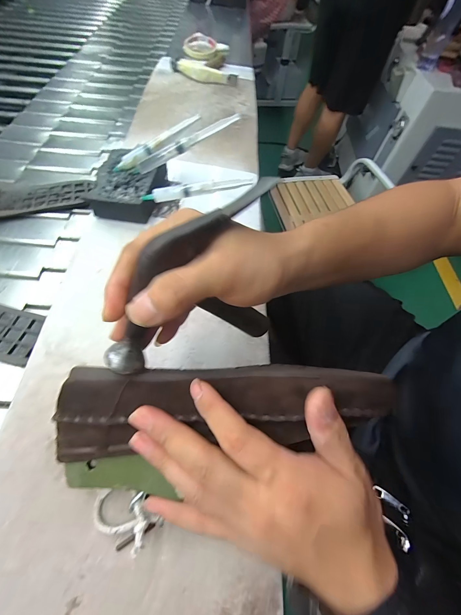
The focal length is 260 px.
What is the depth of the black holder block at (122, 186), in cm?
38.5
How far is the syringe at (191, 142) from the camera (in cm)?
36.4
